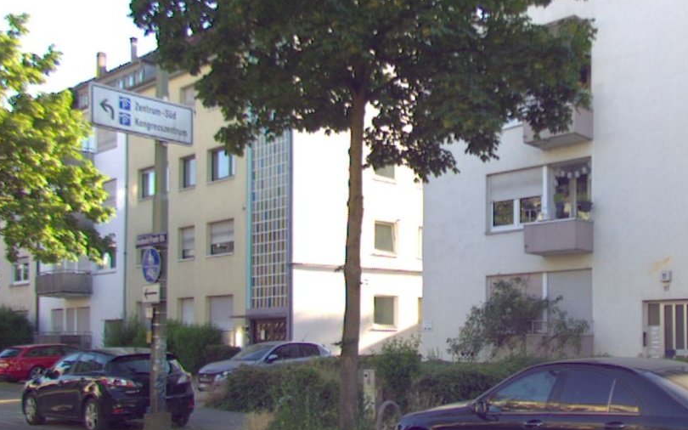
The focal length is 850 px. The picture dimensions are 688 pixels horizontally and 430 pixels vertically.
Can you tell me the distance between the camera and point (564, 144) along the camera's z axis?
2184 cm

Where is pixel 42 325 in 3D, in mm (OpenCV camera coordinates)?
(-14882, 5500, 44966)

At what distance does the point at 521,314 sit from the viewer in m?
20.7

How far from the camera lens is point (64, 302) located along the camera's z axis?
4317cm

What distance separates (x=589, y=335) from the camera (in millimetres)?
20321

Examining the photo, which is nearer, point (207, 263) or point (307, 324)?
point (307, 324)

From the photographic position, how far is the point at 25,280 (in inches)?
1873

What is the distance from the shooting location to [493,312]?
21460mm

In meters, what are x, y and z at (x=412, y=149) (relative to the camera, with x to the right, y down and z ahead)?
(1.03, -0.93, 12.54)

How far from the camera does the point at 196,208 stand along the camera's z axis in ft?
113

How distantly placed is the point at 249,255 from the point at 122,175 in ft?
34.9

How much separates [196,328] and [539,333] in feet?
49.3

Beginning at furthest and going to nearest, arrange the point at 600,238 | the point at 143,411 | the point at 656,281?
the point at 600,238 → the point at 656,281 → the point at 143,411

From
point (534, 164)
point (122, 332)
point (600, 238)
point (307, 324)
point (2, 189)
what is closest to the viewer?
point (600, 238)

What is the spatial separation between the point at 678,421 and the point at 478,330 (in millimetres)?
15367

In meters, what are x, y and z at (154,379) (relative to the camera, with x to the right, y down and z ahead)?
(-3.15, 2.71, 14.70)

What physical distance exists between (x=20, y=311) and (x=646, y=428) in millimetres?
42336

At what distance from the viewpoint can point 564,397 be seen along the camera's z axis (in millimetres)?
7536

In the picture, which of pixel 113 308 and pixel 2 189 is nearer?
pixel 2 189

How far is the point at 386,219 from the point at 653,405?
25619 mm

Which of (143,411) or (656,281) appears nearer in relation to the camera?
(143,411)

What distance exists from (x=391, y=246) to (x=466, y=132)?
21.8m

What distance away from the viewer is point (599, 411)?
7035 millimetres
